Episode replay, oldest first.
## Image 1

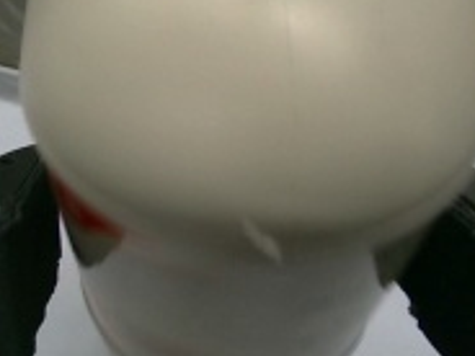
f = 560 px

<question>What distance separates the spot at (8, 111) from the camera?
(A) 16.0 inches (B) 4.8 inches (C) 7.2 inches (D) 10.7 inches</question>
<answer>(D) 10.7 inches</answer>
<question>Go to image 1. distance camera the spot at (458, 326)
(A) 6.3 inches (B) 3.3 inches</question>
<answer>(B) 3.3 inches</answer>
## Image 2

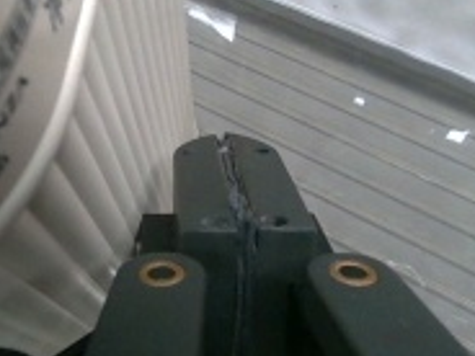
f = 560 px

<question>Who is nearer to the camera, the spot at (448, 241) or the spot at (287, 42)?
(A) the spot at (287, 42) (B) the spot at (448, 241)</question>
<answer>(B) the spot at (448, 241)</answer>
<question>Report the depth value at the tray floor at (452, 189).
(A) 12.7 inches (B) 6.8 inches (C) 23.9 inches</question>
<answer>(B) 6.8 inches</answer>
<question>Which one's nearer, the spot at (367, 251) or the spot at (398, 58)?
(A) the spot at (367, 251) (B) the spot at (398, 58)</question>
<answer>(A) the spot at (367, 251)</answer>
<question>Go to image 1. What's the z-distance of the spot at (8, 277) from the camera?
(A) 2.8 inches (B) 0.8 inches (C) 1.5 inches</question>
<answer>(A) 2.8 inches</answer>
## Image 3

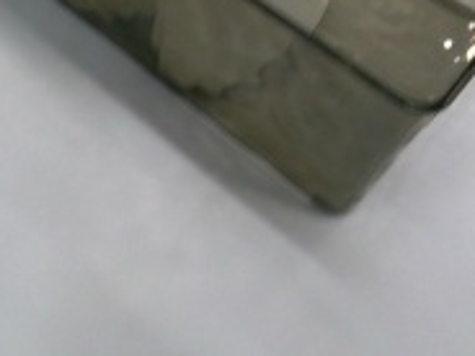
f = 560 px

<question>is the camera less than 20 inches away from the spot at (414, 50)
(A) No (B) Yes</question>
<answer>(B) Yes</answer>
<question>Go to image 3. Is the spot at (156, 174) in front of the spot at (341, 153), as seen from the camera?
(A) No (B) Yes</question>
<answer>(A) No</answer>
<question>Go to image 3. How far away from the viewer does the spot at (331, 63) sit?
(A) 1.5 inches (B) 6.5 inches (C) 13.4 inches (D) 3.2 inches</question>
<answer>(B) 6.5 inches</answer>
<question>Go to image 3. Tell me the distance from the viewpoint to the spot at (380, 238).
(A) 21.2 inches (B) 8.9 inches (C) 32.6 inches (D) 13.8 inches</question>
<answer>(B) 8.9 inches</answer>
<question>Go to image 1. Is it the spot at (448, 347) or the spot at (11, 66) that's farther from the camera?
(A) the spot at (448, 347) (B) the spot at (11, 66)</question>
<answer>(B) the spot at (11, 66)</answer>
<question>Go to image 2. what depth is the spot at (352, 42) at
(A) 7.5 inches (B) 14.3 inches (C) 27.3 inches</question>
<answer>(A) 7.5 inches</answer>
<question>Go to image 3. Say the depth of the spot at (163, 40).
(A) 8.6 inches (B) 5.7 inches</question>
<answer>(A) 8.6 inches</answer>
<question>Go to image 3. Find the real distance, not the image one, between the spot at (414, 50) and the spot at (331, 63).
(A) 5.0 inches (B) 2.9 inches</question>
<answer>(A) 5.0 inches</answer>
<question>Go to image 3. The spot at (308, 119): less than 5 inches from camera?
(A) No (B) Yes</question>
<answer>(A) No</answer>
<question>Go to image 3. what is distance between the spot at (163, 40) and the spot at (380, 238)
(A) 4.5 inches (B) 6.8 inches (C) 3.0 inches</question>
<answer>(A) 4.5 inches</answer>
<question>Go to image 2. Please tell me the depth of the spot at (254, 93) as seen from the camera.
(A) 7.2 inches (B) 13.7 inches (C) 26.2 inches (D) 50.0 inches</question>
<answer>(A) 7.2 inches</answer>
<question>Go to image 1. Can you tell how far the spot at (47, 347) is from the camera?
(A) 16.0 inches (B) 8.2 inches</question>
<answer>(B) 8.2 inches</answer>
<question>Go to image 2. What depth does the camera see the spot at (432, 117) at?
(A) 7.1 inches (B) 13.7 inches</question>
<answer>(A) 7.1 inches</answer>
